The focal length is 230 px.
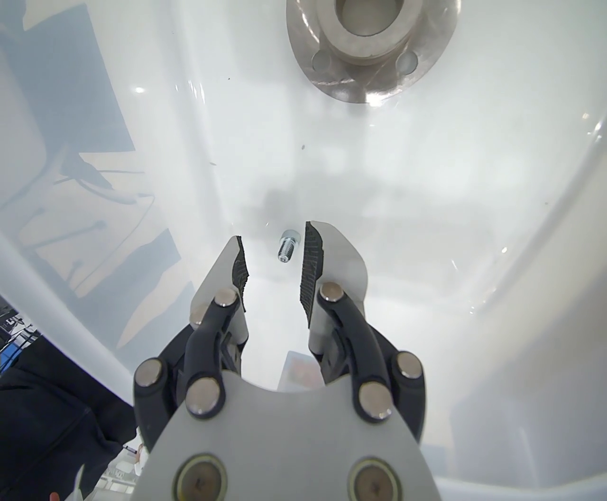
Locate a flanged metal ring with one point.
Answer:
(372, 42)

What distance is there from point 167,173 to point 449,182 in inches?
6.23

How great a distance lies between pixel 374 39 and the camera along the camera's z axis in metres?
0.06

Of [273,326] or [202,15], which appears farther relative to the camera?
[273,326]

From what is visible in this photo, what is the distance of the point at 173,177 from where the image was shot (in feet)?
0.47

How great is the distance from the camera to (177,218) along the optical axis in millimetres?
163

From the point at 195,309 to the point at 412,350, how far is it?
189 mm

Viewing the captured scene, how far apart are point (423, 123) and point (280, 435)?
119mm

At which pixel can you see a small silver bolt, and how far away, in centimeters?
(288, 245), 14.1 centimeters

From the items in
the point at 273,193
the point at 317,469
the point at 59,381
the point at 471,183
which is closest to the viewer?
the point at 317,469

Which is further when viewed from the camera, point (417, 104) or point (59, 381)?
point (59, 381)

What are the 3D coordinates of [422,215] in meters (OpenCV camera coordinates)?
(0.068, -0.015, 0.118)

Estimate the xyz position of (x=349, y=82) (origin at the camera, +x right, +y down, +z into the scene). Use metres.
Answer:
(0.021, -0.059, 0.082)

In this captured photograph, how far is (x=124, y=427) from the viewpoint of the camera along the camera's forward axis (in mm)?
555

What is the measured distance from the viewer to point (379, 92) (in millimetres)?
84

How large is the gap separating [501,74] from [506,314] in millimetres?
145

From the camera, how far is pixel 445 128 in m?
0.09

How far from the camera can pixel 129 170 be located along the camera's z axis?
0.480ft

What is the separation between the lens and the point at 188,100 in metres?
0.11
